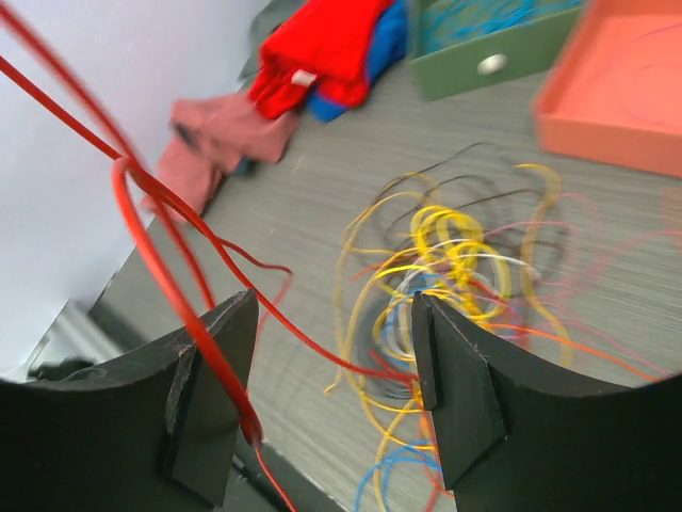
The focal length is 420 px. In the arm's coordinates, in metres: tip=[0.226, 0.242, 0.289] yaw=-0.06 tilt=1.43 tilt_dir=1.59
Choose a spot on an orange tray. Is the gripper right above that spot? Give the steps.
Orange tray: pixel (607, 107)
Spot straight below the gripper: (485, 421)
Error right in the picture ≈ 0.174 m
Error up in the picture ≈ 0.290 m
Picture right, in the arm's axes = (cos(yaw), sin(yaw)) = (cos(-0.06), sin(-0.06)) = (0.998, -0.060)
Picture up, in the arm's axes = (-sin(yaw), cos(yaw)) = (0.060, 0.998)
Move = error right * picture right + error up * picture up = 0.174 * (0.998, -0.060) + 0.290 * (0.060, 0.998) = (0.191, 0.279) m
Target = tip + move = (0.226, 0.242) + (0.191, 0.279) = (0.417, 0.521) m
Length of the move = sqrt(0.191^2 + 0.279^2) = 0.338 m
Lined up (within 0.02 m)? 0.338 >= 0.02, so no
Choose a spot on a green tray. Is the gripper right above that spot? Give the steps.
Green tray: pixel (445, 72)
Spot straight below the gripper: (485, 421)
Error right in the picture ≈ 0.028 m (measured parallel to the ground, though from here the point appears left of the landing spot)
Error up in the picture ≈ 0.382 m
Picture right, in the arm's axes = (cos(yaw), sin(yaw)) = (cos(-0.06), sin(-0.06)) = (0.998, -0.060)
Picture up, in the arm's axes = (-sin(yaw), cos(yaw)) = (0.060, 0.998)
Move = error right * picture right + error up * picture up = 0.028 * (0.998, -0.060) + 0.382 * (0.060, 0.998) = (0.051, 0.380) m
Target = tip + move = (0.226, 0.242) + (0.051, 0.380) = (0.277, 0.622) m
Length of the move = sqrt(0.051^2 + 0.380^2) = 0.383 m
Lined up (within 0.02 m)? 0.383 >= 0.02, so no
